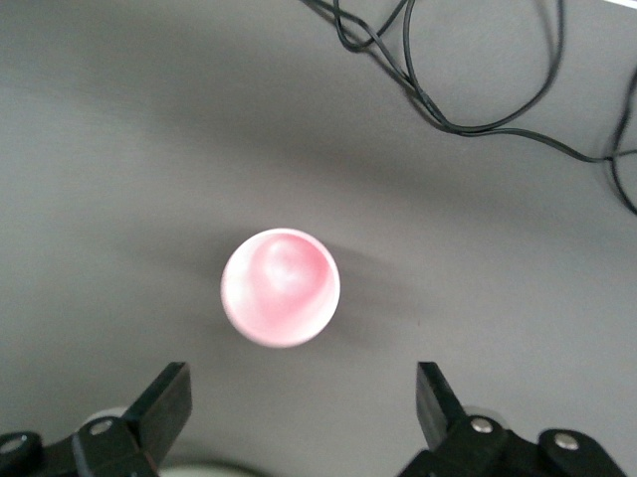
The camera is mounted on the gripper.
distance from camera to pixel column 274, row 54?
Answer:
12.5 inches
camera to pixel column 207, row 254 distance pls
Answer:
13.2 inches
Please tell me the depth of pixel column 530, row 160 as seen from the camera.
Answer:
12.5 inches
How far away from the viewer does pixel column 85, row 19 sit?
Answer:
12.5 inches
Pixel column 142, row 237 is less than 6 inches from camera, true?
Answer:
No
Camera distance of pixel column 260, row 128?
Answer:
12.7 inches
